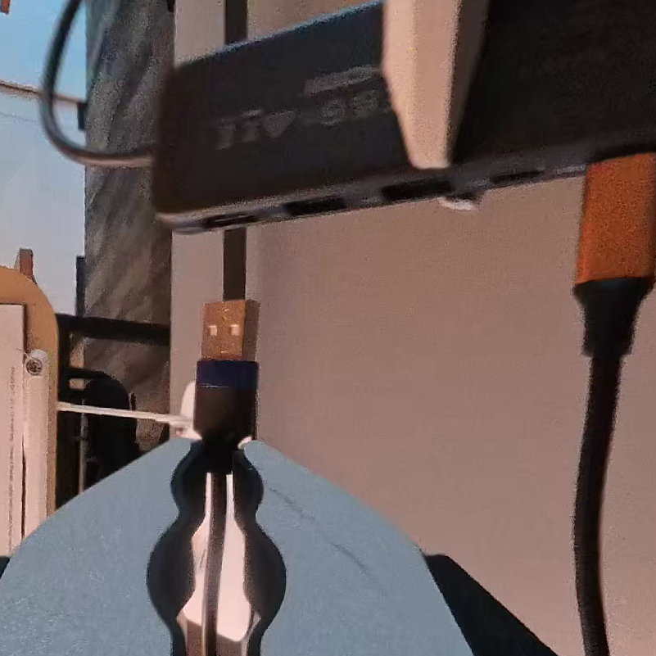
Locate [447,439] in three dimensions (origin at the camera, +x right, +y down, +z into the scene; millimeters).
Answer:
(55, 55, 318)

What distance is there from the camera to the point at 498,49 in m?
0.14

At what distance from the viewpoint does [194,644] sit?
1.810ft

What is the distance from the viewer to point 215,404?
0.13 m

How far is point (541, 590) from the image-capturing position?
257 mm

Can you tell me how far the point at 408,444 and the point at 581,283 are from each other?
0.23m

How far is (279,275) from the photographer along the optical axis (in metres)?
0.50

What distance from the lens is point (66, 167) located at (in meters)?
4.94

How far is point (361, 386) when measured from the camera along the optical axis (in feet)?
1.27

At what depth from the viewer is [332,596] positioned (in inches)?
3.25

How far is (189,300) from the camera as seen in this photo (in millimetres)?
665

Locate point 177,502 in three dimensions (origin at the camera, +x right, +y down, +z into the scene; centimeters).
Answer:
(-2.4, 2.8, 10.0)

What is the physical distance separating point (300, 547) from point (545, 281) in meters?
0.22

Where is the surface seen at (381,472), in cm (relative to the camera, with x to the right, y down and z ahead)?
(2.8, 8.0, 35.7)
